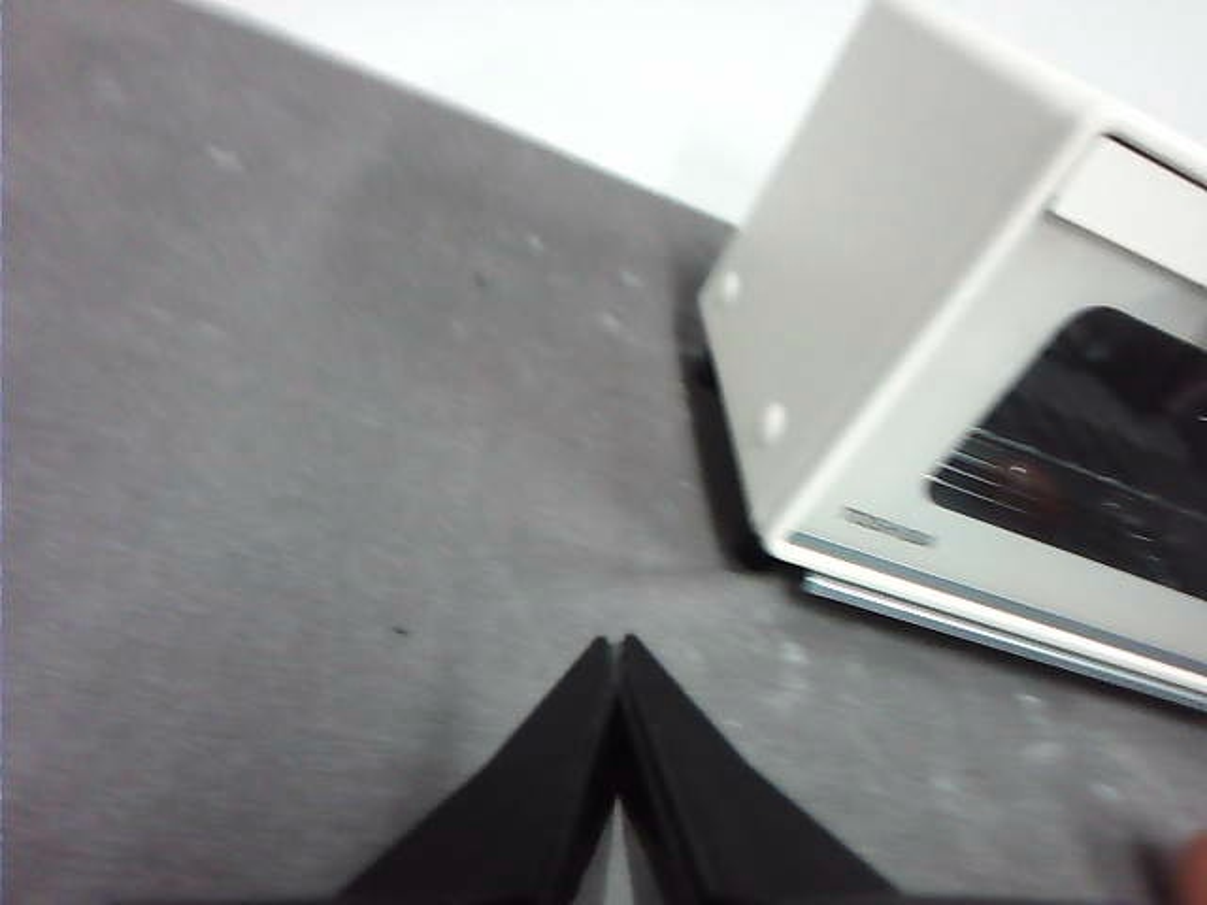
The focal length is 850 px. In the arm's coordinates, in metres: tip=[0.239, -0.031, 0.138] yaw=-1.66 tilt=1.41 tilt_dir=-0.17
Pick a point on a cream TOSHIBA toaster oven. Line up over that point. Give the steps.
Cream TOSHIBA toaster oven: at (887, 323)
Spot straight below the gripper: below the image
Offset right in the image ≈ 0.091 m
Offset up in the image ≈ 0.179 m
Image right, in the arm's axes = (cos(yaw), sin(yaw)) = (cos(-1.66), sin(-1.66)) = (-0.089, -0.996)
Image up, in the arm's axes = (-sin(yaw), cos(yaw)) = (0.996, -0.089)
Move = offset right × image right + offset up × image up = 0.091 × (-0.089, -0.996) + 0.179 × (0.996, -0.089) = (0.170, -0.107) m
New position = tip + move = (0.239, -0.031) + (0.170, -0.107) = (0.409, -0.138) m
Length of the move = √(0.170² + (-0.107)²) = 0.201 m
Lined up before moving (within 0.02 m)? 0.201 ≥ 0.02, so no
